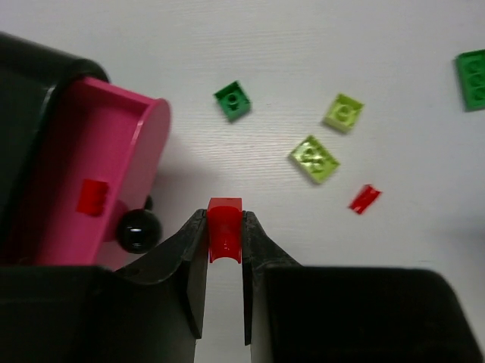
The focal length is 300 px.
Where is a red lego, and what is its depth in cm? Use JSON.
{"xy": [367, 194], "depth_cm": 33.0}
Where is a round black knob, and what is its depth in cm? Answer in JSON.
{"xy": [139, 231], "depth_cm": 19.0}
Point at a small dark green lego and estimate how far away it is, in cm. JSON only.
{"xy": [231, 97], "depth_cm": 34.2}
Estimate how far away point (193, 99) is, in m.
0.360
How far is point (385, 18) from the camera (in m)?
0.353
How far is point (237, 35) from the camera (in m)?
0.361
